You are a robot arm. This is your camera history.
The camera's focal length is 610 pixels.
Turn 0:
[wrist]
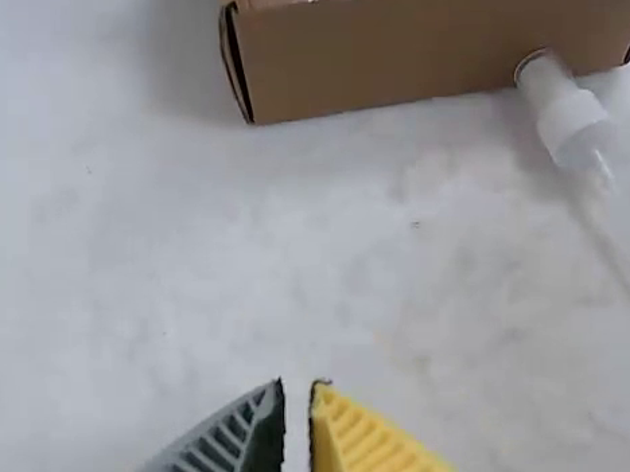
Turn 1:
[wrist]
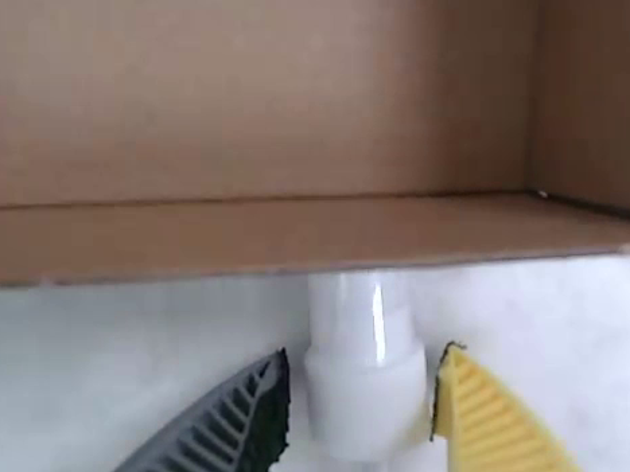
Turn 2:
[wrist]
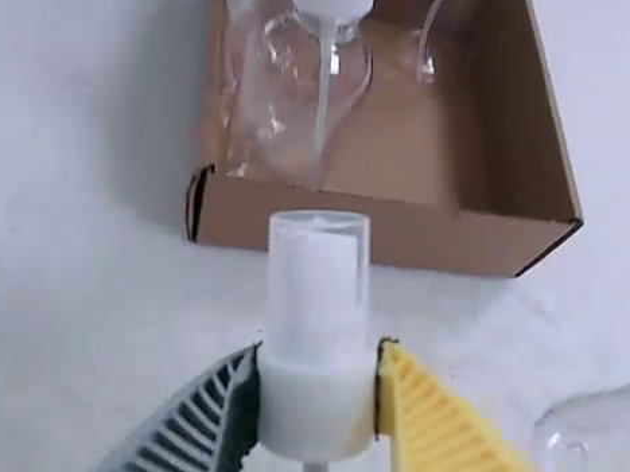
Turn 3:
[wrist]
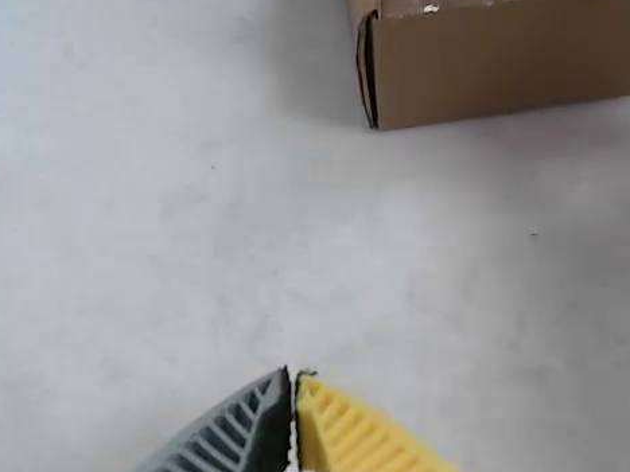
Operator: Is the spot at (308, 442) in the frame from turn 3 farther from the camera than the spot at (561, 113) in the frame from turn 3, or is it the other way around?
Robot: The spot at (561, 113) in the frame from turn 3
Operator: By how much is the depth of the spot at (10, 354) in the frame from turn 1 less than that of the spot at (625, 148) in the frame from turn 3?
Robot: 0.093 meters
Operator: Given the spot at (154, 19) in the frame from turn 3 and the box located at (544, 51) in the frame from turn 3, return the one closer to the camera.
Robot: The box located at (544, 51) in the frame from turn 3
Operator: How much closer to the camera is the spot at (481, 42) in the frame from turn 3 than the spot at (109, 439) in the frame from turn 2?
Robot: 0.038 meters
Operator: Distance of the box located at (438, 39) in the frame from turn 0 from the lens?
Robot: 0.222 meters
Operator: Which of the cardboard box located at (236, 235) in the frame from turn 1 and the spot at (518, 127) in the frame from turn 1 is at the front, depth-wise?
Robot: The cardboard box located at (236, 235) in the frame from turn 1
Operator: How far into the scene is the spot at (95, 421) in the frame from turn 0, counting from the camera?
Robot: 0.181 meters
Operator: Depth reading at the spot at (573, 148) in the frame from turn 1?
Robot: 0.109 meters
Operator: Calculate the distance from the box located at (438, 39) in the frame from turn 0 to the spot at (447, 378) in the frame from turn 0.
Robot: 0.121 meters
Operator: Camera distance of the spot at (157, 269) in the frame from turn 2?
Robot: 0.292 meters
